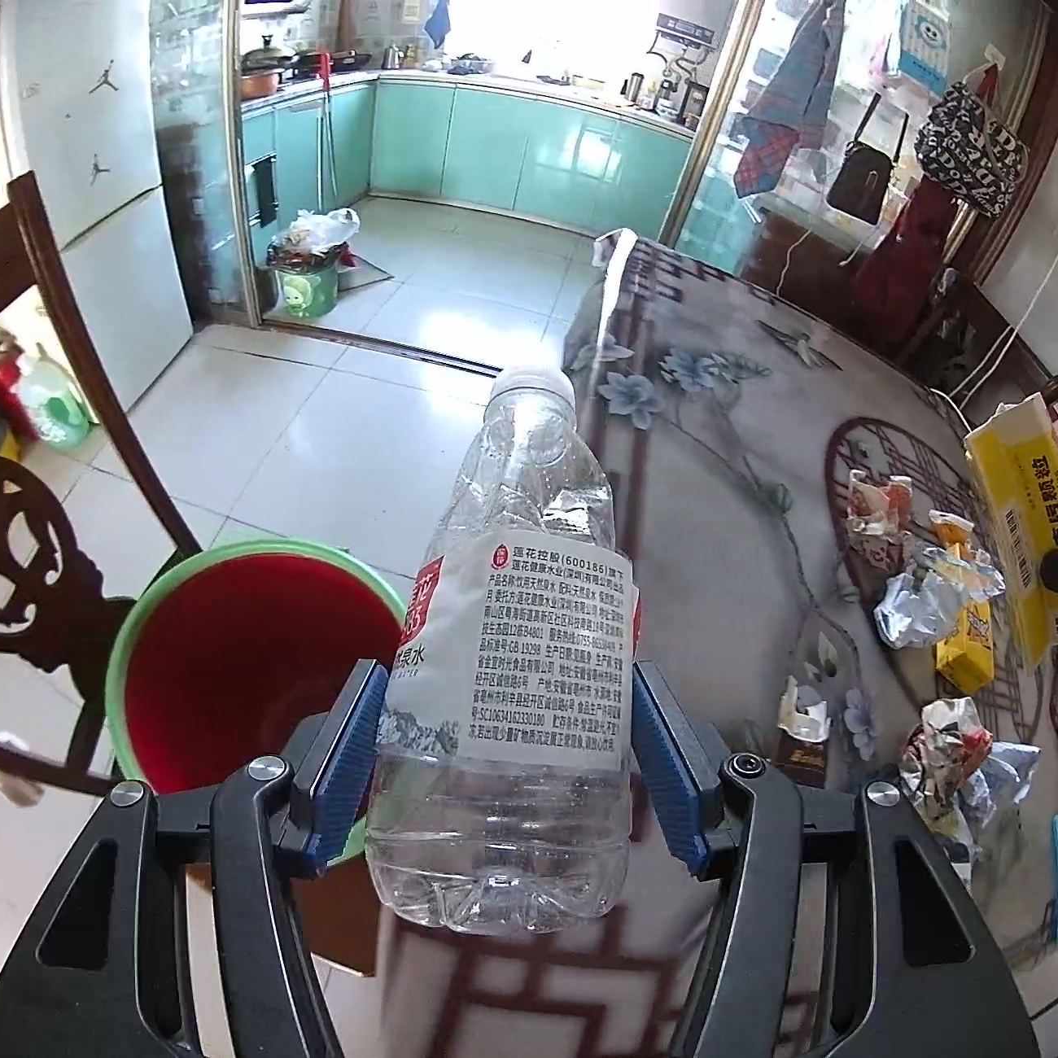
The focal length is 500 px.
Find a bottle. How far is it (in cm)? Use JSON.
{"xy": [500, 788], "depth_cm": 9.2}
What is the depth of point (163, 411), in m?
1.254
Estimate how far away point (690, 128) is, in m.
1.725
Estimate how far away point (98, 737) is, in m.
0.407
